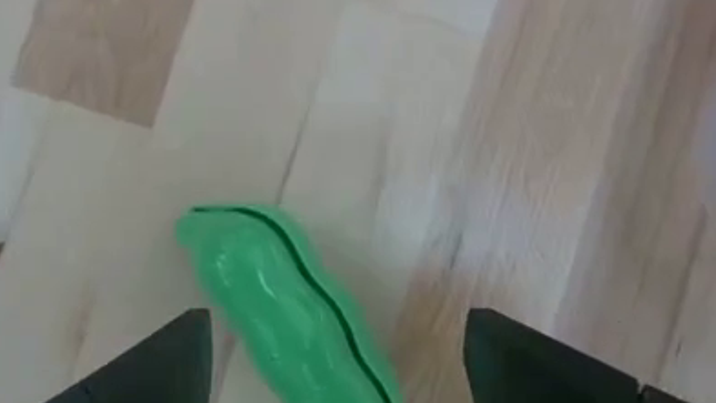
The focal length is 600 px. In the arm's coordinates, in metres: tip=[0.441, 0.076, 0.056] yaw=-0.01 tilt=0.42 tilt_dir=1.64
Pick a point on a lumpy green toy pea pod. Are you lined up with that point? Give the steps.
Lumpy green toy pea pod: pixel (292, 345)
Spot straight below the gripper: (332, 312)
Error right in the image: about -0.011 m
Error up in the image: about -0.008 m
Image right, in the arm's axes = (cos(yaw), sin(yaw)) = (cos(-0.01), sin(-0.01)) = (1.000, -0.010)
Image up, in the arm's axes = (-sin(yaw), cos(yaw)) = (0.010, 1.000)
Move = error right * image right + error up * image up = -0.011 * (1.000, -0.010) + (-0.008) * (0.010, 1.000) = (-0.011, -0.008) m
New position = tip + move = (0.441, 0.076) + (-0.011, -0.008) = (0.430, 0.068) m
Length of the move = sqrt((-0.011)^2 + (-0.008)^2) = 0.014 m
Lined up (within 0.02 m)? 0.014 < 0.02, so yes
